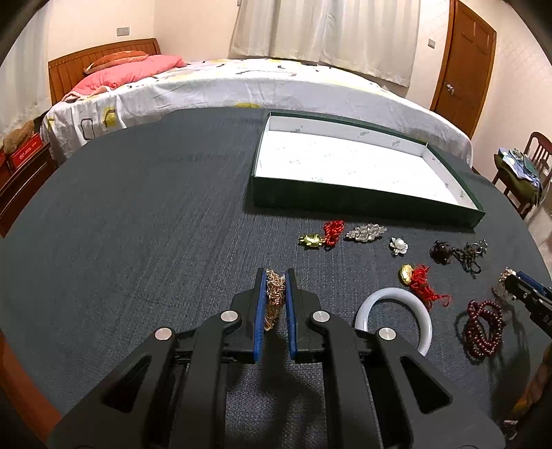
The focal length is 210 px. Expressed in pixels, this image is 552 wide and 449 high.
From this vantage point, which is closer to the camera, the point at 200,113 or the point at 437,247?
the point at 437,247

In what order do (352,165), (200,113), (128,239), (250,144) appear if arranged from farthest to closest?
1. (200,113)
2. (250,144)
3. (352,165)
4. (128,239)

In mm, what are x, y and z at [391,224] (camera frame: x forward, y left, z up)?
(208, -125, -1)

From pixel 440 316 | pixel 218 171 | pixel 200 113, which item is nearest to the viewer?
pixel 440 316

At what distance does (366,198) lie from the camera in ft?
0.64

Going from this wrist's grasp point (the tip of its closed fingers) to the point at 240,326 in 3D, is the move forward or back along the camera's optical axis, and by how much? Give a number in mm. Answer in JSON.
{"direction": "back", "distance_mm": 60}

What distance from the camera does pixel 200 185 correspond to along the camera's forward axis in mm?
229

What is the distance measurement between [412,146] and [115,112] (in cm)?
93.0

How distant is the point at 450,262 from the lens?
0.576 feet

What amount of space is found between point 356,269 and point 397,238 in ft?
0.23

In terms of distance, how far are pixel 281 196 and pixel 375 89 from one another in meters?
0.77

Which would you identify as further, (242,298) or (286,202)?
(286,202)

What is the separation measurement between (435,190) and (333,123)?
0.695ft

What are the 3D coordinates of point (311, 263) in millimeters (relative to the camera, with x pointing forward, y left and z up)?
(169, -28, -32)

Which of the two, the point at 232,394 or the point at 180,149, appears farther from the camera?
the point at 180,149

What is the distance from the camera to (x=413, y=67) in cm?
130.7

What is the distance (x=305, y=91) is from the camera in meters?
0.52

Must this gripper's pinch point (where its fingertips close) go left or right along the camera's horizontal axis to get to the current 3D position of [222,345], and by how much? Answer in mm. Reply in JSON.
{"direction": "left", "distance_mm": 17}

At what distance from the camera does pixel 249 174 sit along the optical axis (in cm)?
25.0

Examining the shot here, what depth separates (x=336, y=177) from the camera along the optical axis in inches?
10.17

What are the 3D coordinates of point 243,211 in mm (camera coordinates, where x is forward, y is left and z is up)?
(204, 32, 11)

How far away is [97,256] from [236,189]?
166mm

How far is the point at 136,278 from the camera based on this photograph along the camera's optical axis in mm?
142

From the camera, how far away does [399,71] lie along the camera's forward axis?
134.3 centimetres

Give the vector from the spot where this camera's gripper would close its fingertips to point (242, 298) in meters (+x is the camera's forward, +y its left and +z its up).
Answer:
(-0.040, 0.015, 0.001)

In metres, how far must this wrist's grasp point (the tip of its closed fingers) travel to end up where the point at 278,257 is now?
0.04

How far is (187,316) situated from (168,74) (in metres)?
1.17
